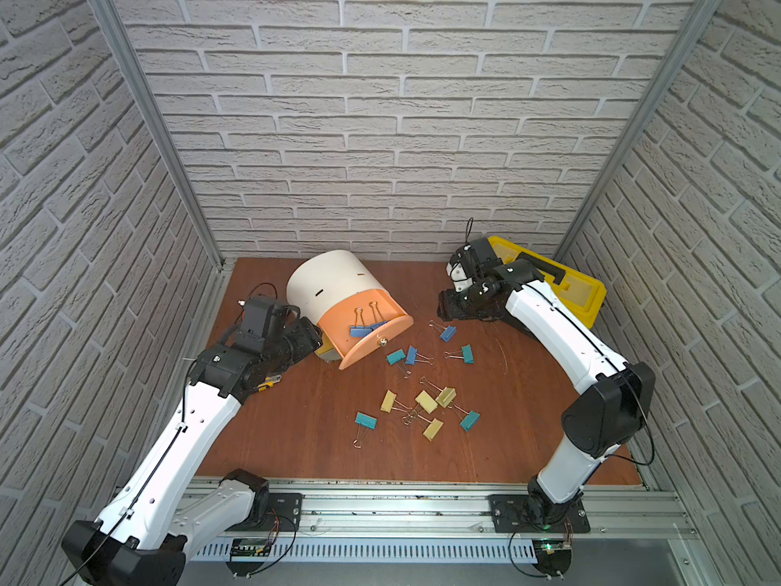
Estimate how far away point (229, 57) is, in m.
0.788
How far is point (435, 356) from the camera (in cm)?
100.3
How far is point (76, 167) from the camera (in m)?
0.653
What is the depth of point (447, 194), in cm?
106.8
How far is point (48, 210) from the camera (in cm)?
59.5
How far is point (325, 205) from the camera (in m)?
1.099
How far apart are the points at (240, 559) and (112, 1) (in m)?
1.159
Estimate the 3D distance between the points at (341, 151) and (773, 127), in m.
0.841
